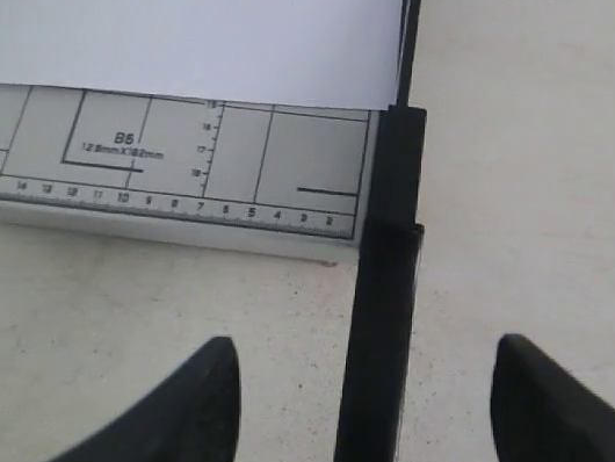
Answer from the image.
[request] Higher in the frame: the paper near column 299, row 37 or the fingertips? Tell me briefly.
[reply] In the frame, the paper near column 299, row 37 appears higher than the fingertips.
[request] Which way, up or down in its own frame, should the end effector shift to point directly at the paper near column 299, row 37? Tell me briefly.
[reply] Shift up.
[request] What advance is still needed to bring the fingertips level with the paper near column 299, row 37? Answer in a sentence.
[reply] Along where the gripper points, the separation between its tips and the paper near column 299, row 37 is 0.156 meters.
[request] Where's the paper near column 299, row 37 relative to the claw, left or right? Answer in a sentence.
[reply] Relative to the gripper, the paper near column 299, row 37 is on the left.
